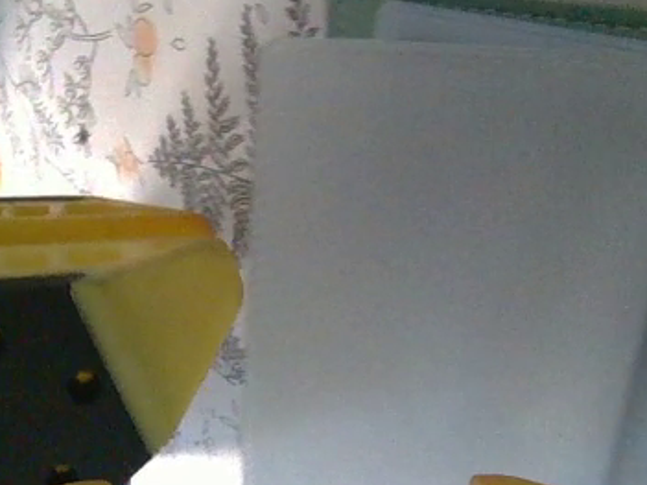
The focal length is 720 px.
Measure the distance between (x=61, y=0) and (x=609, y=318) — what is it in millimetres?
217

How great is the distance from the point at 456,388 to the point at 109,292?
0.187ft

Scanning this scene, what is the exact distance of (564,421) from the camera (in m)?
0.110

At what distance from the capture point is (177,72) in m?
0.199

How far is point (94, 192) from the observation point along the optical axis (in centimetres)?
26.2

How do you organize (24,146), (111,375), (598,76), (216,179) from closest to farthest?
(598,76), (111,375), (216,179), (24,146)

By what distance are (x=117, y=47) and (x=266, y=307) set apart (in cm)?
14.6

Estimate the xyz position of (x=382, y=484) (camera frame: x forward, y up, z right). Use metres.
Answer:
(0.115, -0.038, 0.009)

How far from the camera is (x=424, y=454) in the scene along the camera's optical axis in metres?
0.113

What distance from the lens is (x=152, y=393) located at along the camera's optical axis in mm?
123

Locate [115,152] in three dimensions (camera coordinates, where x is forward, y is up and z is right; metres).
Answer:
(0.241, 0.031, -0.071)

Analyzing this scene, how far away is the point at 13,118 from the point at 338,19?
21.9 centimetres

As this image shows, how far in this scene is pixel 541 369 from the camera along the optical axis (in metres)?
0.107

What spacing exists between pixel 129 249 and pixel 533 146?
75 mm

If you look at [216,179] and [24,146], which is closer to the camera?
[216,179]

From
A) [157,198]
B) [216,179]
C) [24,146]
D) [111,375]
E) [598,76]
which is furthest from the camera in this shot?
[24,146]

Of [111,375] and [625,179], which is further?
[111,375]

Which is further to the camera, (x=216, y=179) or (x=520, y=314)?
(x=216, y=179)

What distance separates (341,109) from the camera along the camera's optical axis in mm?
99

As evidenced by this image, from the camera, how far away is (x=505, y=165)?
0.322ft

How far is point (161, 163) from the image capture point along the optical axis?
217 mm

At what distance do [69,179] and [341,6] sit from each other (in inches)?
6.75

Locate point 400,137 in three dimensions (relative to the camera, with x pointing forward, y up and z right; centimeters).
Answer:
(9.9, 1.4, 1.0)
